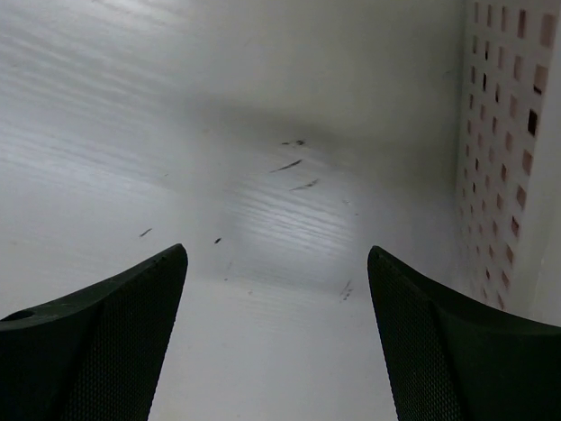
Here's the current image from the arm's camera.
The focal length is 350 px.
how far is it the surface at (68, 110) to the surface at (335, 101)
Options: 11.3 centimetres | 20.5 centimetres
11.3 centimetres
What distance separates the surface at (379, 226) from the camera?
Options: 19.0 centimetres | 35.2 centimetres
19.0 centimetres
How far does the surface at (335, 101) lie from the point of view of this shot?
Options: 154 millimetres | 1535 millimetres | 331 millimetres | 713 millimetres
154 millimetres
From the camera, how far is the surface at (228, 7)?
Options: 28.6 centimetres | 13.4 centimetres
13.4 centimetres
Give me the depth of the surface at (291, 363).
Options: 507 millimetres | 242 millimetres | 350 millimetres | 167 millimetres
242 millimetres
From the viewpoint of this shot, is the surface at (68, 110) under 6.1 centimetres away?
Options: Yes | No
No
